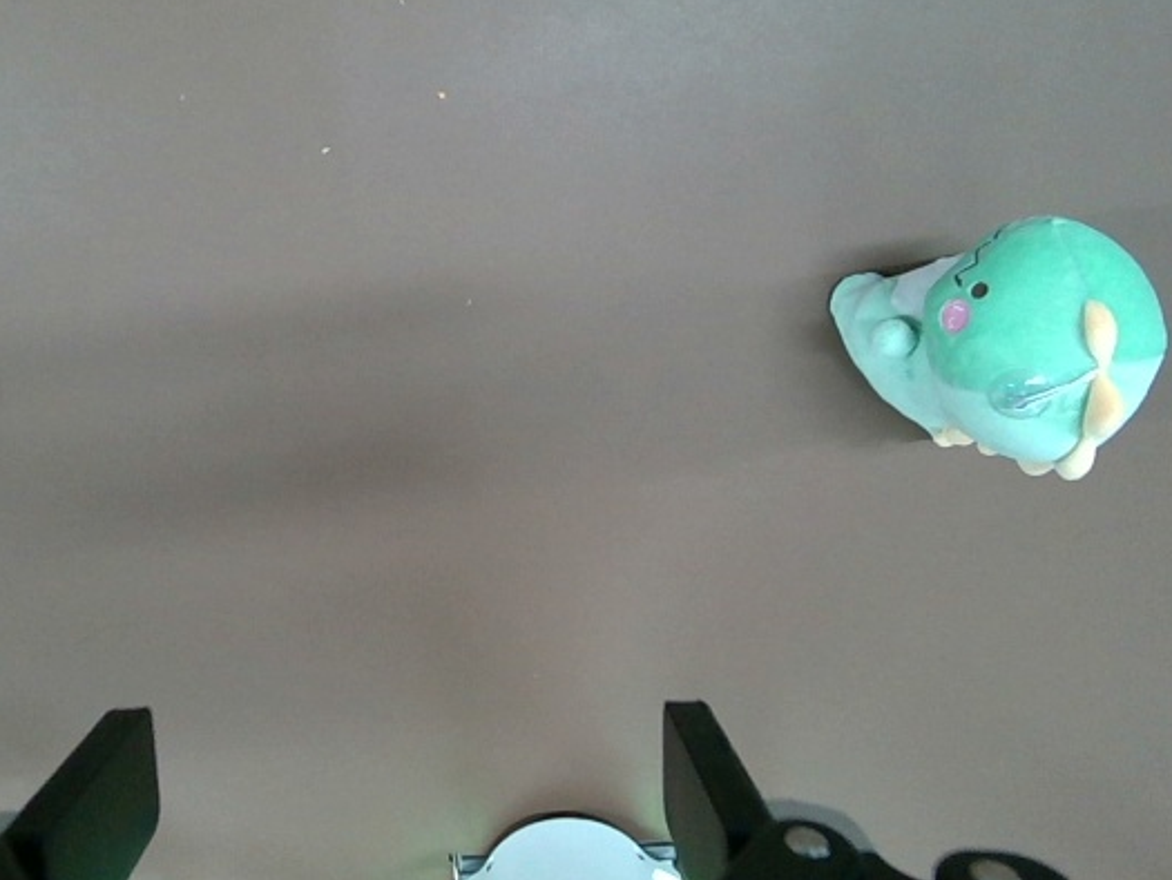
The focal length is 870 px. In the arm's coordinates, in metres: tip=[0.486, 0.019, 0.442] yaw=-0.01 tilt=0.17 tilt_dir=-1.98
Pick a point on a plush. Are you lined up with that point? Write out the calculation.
Plush: at (1021, 347)
Where the gripper would land: (487, 316)
Gap right in the image: about 0.265 m
Gap up in the image: about 0.015 m, ignoring height (the point only appears below the landing spot because of the viewpoint)
Image right, in the arm's axes = (cos(yaw), sin(yaw)) = (cos(-0.01), sin(-0.01)) = (1.000, -0.010)
Image up, in the arm's axes = (-sin(yaw), cos(yaw)) = (0.010, 1.000)
Move = gap right * image right + gap up * image up = 0.265 * (1.000, -0.010) + 0.015 * (0.010, 1.000) = (0.265, 0.012) m
Target = tip + move = (0.486, 0.019) + (0.265, 0.012) = (0.751, 0.031) m
Length of the move = sqrt(0.265^2 + 0.012^2) = 0.265 m
Lined up (within 0.02 m)? 0.265 >= 0.02, so no
